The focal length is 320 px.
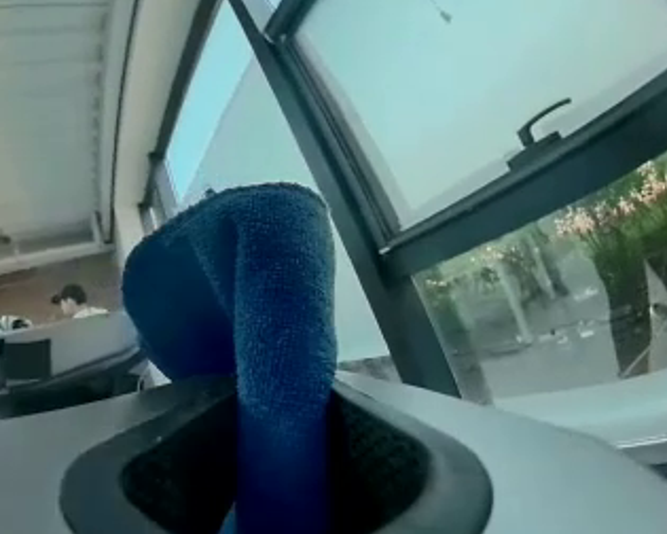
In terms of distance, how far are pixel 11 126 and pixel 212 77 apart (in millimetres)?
1624

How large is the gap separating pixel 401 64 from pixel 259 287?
835 mm

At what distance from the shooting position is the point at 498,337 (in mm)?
838

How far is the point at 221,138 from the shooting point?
1442 mm

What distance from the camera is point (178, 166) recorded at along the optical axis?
6.627ft

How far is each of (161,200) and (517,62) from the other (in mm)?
2432

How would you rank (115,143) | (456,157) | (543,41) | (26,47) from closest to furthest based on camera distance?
(543,41)
(456,157)
(26,47)
(115,143)

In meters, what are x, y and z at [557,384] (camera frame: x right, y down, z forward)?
(0.585, 0.316, 0.758)

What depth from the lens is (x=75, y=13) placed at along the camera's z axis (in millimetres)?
1045

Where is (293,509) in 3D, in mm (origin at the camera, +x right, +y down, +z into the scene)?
(-10, 72, 85)

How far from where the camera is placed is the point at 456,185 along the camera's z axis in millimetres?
736

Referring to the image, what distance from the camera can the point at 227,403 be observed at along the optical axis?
88mm

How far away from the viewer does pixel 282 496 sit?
85mm

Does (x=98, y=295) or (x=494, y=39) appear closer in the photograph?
(x=494, y=39)

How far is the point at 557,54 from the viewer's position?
481 millimetres

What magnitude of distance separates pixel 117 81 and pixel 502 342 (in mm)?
2301

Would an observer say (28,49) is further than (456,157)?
Yes
